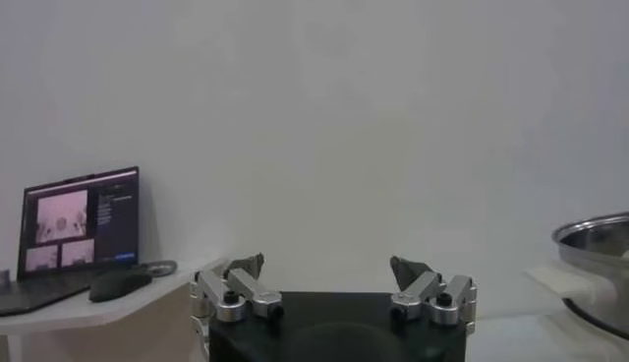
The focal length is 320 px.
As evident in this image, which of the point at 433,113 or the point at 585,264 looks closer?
the point at 585,264

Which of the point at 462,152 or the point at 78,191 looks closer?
the point at 462,152

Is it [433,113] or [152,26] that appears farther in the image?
[152,26]

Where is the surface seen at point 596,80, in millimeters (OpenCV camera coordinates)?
(539, -196, 616)

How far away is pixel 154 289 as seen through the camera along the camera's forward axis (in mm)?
549

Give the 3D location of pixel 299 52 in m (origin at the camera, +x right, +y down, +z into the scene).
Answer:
(-0.038, -0.292, 0.727)

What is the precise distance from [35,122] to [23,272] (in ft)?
1.29

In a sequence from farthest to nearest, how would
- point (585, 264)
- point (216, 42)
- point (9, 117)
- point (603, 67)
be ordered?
point (9, 117)
point (216, 42)
point (603, 67)
point (585, 264)

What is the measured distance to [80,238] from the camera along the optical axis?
2.580ft

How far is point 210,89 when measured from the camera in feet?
2.52

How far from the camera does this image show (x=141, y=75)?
2.634ft

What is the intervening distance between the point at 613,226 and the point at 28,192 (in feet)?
4.04

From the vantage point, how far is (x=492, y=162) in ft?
2.17

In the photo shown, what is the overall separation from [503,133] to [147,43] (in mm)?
848

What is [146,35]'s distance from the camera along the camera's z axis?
796 mm

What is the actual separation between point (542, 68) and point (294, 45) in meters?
0.51

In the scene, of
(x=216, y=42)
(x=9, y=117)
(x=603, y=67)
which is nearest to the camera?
(x=603, y=67)

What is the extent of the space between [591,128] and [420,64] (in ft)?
1.15

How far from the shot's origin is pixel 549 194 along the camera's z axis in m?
0.64

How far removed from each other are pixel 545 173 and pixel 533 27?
29.3cm

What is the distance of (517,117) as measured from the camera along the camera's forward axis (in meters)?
0.65

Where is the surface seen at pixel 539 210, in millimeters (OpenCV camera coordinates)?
(450, 56, 647)

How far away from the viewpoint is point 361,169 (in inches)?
28.02
